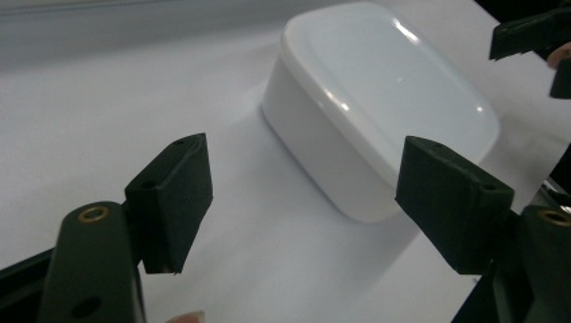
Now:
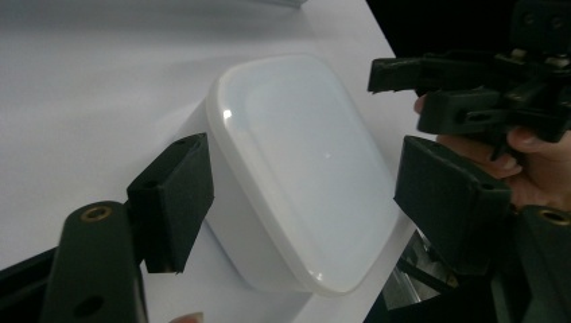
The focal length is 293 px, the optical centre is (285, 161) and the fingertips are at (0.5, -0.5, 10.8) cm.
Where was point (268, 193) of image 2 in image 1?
[345, 106]
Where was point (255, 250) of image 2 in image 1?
[346, 176]
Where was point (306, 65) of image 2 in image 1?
[366, 10]
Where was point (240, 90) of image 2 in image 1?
[305, 33]
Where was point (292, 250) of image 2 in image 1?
[378, 154]
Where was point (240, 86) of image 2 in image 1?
[305, 31]
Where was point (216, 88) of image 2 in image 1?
[284, 35]
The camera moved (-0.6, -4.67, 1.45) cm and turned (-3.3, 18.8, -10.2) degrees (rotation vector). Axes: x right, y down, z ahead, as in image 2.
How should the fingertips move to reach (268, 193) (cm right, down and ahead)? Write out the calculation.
Same point in image 1: (345, 106)
Lens distortion: small
Corrected for the turn = (345, 106) rotated by (3.3, -18.8, 10.2) degrees = (259, 92)
Disparity in y = 92 - 193 = -101 px
Pixels from centre = 92 - 161 = -69 px
Depth = (focal length * move down - pixels from centre * move ahead) / disparity = (293 * (-4.67) - (-69) * 1.45) / (-101) = (-1368.31 - (-100.05)) / (-101) = -1268.26 / (-101) = 12.6 cm
Right of the camera = (x - centre x) * depth / focal length = (268 - 285) * 12.6 / 293 = -0.7 cm
Down from the camera = (y - centre y) * depth / focal length = (193 - 161) * 12.6 / 293 = 1.4 cm
Offset = (right, down, depth) - fingertips = (-0.7, 1.4, 12.6) - (0.5, -0.5, 10.8) = (-1.2, 1.9, 1.8) cm
If I closed now, would that point be between the fingertips? no
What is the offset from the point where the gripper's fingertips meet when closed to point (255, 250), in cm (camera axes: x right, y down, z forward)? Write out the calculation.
Same point in image 1: (346, 176)
Lens distortion: small
Corrected for the turn = (346, 176) rotated by (3.3, -18.8, 10.2) degrees = (247, 161)
Disparity in y = 161 - 250 = -89 px
Pixels from centre = 161 - 161 = 0 px
Depth = (focal length * move down - pixels from centre * move ahead) / disparity = (293 * (-4.67) - 0 * 1.45) / (-89) = (-1368.31 - 0) / (-89) = -1368.31 / (-89) = 15.4 cm
Right of the camera = (x - centre x) * depth / focal length = (255 - 285) * 15.4 / 293 = -1.6 cm
Down from the camera = (y - centre y) * depth / focal length = (250 - 161) * 15.4 / 293 = 4.7 cm
Offset = (right, down, depth) - fingertips = (-1.6, 4.7, 15.4) - (0.5, -0.5, 10.8) = (-2.1, 5.2, 4.6) cm
If I closed now, would that point be between the fingertips? no
